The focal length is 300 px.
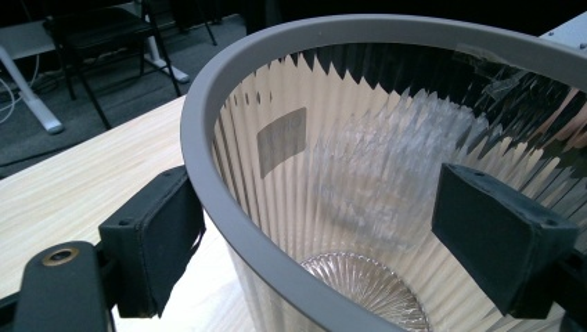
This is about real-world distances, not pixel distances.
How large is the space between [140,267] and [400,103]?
19.2cm

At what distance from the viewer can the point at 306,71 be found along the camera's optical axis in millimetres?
190

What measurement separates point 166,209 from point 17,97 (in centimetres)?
230.6

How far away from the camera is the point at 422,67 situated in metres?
0.199

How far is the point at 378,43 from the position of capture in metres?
0.198

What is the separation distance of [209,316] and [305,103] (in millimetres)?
235

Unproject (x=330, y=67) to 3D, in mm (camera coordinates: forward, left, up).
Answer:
(197, -24, 65)

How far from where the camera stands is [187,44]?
7.612 feet

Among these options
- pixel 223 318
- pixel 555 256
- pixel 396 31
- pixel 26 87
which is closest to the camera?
pixel 555 256

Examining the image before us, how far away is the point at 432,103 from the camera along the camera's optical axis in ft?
0.665

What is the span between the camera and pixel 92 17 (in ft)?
4.960

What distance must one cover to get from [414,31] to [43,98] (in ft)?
7.200

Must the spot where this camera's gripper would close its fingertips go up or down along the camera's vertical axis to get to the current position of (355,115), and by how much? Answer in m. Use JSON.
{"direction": "up", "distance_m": 0.044}

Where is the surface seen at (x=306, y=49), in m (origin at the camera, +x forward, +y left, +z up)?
(0.184, -0.008, 0.072)

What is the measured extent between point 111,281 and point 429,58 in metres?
0.207

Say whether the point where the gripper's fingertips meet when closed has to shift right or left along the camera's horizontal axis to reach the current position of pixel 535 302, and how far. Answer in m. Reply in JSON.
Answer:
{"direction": "right", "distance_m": 0.044}

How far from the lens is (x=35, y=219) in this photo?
376 mm

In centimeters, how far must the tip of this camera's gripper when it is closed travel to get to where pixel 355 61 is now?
12.1

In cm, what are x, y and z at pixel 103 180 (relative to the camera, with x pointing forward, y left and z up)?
(42.8, 27.3, -2.0)

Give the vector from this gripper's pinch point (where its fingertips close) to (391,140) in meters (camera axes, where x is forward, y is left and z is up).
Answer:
(0.103, -0.061, 0.026)

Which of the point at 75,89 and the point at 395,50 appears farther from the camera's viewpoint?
the point at 75,89

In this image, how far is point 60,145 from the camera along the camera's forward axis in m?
1.443

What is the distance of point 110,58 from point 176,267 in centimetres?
249.2

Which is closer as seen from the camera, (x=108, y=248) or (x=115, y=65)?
(x=108, y=248)

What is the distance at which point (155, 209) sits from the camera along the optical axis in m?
0.070

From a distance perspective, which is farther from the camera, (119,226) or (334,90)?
(334,90)

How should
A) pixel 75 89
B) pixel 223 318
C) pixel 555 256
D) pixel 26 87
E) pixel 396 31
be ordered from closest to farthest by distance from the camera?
1. pixel 555 256
2. pixel 396 31
3. pixel 223 318
4. pixel 26 87
5. pixel 75 89
